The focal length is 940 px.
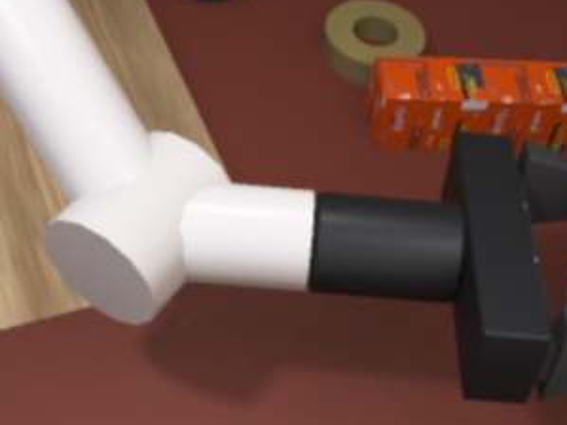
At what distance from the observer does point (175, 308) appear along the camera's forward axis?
0.51 meters

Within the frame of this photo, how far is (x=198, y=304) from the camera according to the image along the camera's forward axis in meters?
0.51

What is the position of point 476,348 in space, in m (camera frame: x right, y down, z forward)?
(0.073, 0.051, 0.346)

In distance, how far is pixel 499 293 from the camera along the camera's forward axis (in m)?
0.35

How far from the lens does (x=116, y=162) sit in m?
0.38

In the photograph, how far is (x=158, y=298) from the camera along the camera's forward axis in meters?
0.37

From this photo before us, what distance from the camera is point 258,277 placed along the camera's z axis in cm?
38.6

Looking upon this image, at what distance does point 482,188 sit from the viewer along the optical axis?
403mm

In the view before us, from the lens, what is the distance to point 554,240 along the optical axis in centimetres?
56.4

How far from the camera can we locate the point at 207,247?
1.245 feet
